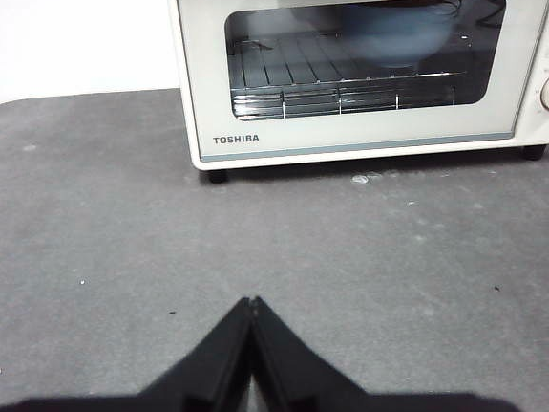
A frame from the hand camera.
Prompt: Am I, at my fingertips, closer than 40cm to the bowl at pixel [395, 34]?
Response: Yes.

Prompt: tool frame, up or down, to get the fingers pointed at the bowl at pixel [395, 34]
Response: Up.

